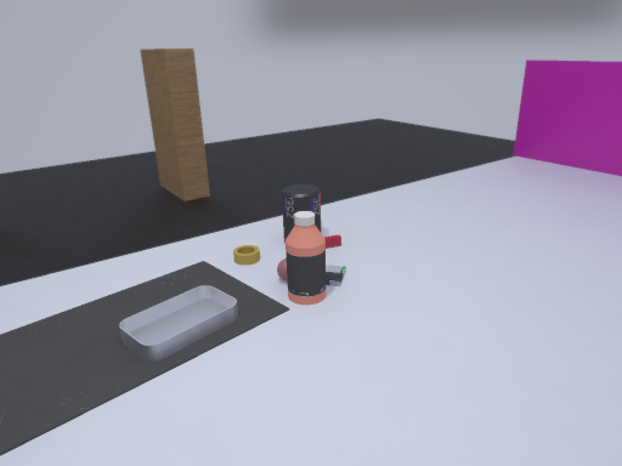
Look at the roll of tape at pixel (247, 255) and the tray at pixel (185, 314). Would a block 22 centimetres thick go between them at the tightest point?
no
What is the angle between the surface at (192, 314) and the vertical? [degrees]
90
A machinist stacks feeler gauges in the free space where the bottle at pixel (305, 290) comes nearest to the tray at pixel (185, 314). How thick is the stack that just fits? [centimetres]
9
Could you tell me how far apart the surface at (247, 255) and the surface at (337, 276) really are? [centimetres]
17
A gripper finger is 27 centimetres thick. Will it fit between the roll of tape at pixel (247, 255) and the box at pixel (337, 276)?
no
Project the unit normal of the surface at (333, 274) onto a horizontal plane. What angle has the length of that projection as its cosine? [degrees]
88
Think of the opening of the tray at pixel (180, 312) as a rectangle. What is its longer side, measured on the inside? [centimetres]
14
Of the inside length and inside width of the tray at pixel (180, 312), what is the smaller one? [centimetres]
8
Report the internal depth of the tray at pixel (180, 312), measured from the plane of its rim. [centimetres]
2
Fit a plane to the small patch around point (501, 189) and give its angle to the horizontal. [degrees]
0
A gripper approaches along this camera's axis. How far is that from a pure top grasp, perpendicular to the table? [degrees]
68
